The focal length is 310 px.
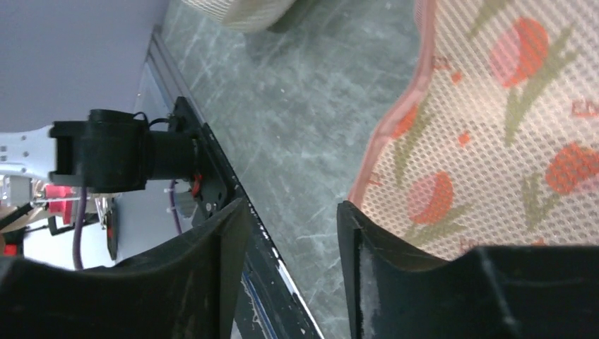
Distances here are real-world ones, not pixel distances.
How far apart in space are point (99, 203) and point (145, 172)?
68.4 centimetres

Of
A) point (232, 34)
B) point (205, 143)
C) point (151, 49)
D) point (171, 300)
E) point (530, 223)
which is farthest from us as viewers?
point (151, 49)

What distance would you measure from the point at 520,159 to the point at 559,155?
0.043ft

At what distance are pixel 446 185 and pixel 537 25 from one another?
78 millimetres

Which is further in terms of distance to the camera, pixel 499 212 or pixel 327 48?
pixel 327 48

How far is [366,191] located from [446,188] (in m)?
0.042

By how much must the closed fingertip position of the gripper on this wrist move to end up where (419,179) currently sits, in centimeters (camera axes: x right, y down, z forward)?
(6.5, -1.3, 0.9)

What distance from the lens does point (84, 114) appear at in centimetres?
59.2

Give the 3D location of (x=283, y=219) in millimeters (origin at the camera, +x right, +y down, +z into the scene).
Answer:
(-21, 50, 295)

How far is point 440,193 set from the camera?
0.503ft

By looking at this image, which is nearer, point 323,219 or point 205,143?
point 323,219

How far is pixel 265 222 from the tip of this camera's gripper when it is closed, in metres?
0.175

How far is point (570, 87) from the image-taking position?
119 millimetres

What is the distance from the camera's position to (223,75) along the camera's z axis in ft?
1.236

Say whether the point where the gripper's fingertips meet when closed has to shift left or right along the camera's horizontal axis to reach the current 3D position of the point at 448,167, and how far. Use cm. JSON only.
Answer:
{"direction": "right", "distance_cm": 7.7}

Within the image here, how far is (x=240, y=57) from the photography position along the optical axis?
1.142 ft

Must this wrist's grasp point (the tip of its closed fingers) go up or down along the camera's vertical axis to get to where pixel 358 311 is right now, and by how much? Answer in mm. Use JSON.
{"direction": "down", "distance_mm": 24}

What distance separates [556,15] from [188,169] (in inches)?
14.59

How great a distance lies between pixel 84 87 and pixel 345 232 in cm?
63.1

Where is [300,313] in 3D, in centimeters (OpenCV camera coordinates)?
(-0.4, 13.2, 27.7)

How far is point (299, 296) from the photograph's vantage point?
0.910ft

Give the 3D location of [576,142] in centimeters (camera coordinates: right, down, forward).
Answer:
(10.4, -1.0, 11.7)

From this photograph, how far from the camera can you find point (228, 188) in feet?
1.161

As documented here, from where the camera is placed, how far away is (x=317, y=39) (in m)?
0.261

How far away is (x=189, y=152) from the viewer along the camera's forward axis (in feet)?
1.263

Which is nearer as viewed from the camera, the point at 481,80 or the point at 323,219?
the point at 481,80

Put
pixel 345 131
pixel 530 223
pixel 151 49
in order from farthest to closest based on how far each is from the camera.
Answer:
pixel 151 49, pixel 345 131, pixel 530 223
